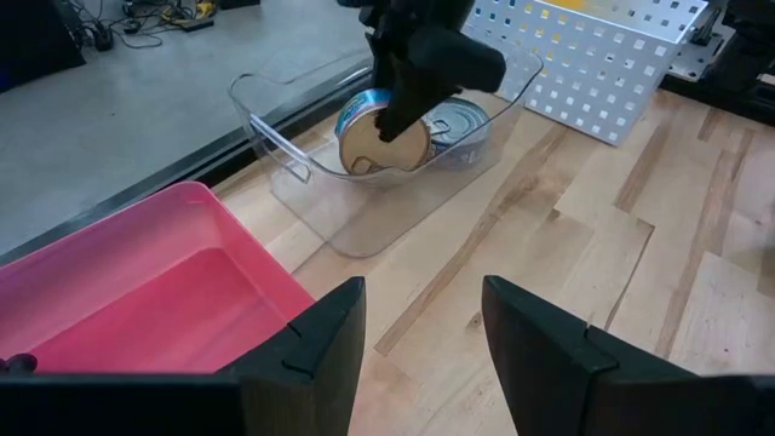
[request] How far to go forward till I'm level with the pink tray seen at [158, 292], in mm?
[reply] 174
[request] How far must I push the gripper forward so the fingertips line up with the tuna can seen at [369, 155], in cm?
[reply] 25.2
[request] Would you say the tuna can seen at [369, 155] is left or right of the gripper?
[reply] left
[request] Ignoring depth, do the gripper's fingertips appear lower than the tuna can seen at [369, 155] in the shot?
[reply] yes
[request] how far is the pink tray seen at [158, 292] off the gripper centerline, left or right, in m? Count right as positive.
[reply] -0.195
